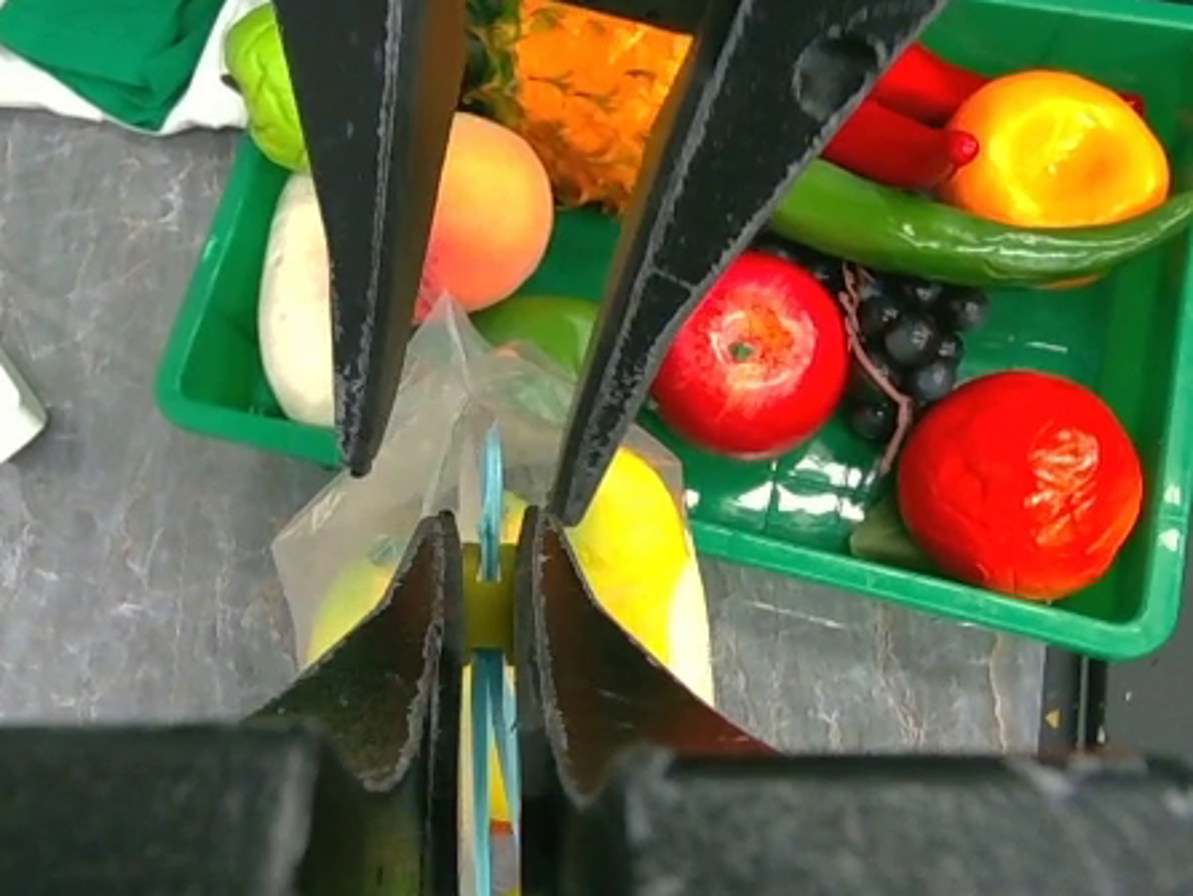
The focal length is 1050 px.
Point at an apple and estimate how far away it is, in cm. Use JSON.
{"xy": [750, 381], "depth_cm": 36.9}
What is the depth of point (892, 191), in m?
0.383
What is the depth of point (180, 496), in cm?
46.1
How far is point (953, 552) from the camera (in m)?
0.360
